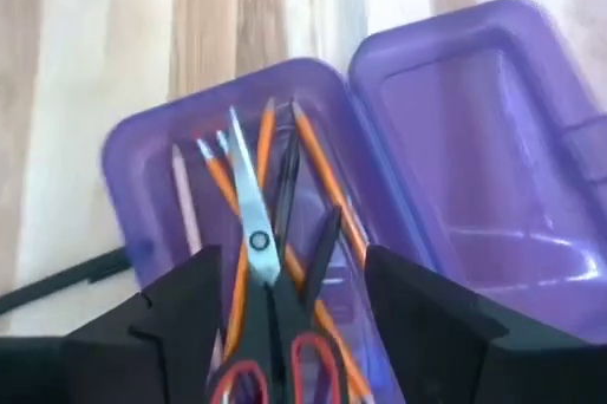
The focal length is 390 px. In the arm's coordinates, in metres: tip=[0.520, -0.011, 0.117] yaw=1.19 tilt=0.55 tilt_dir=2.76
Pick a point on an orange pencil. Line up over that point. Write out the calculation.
Orange pencil: pixel (308, 137)
Where the gripper would land: (278, 262)
Offset right in the image ≈ 0.019 m
Offset up in the image ≈ 0.073 m
Image right, in the arm's axes = (cos(yaw), sin(yaw)) = (cos(1.19), sin(1.19)) = (0.372, 0.928)
Image up, in the arm's axes = (-sin(yaw), cos(yaw)) = (-0.928, 0.372)
Move = offset right · image right + offset up · image up = 0.019 · (0.372, 0.928) + 0.073 · (-0.928, 0.372) = (-0.061, 0.045) m
Goal = tip + move = (0.520, -0.011) + (-0.061, 0.045) = (0.459, 0.034) m
Distance to move = √((-0.061)² + 0.045²) = 0.076 m
Lined up before moving (within 0.02 m)? 0.076 ≥ 0.02, so no
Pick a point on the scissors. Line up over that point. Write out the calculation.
Scissors: pixel (279, 331)
Where the gripper would land: (278, 262)
Offset right in the image ≈ 0.000 m
Offset up in the image ≈ -0.035 m
Image right, in the arm's axes = (cos(yaw), sin(yaw)) = (cos(1.19), sin(1.19)) = (0.372, 0.928)
Image up, in the arm's axes = (-sin(yaw), cos(yaw)) = (-0.928, 0.372)
Move = offset right · image right + offset up · image up = 0.000 · (0.372, 0.928) + (-0.035) · (-0.928, 0.372) = (0.032, -0.013) m
Goal = tip + move = (0.520, -0.011) + (0.032, -0.013) = (0.552, -0.024) m
Distance to move = √(0.032² + (-0.013)²) = 0.035 m
Lined up before moving (within 0.02 m)? 0.035 ≥ 0.02, so no
